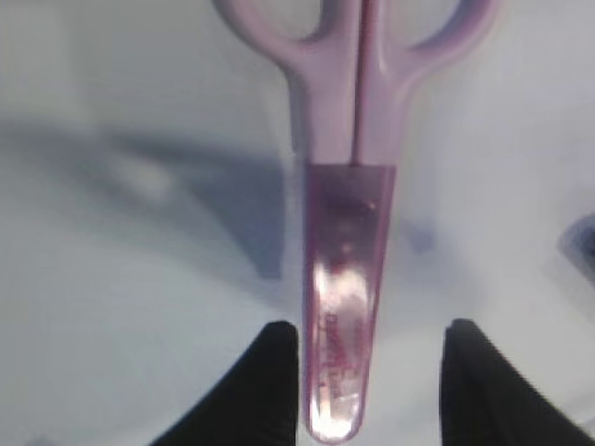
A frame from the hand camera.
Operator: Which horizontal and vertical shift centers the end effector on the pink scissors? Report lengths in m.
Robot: Move the gripper 0.003 metres to the left and 0.050 metres up.
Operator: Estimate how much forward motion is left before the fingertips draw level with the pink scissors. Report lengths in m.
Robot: Approx. 0.027 metres.
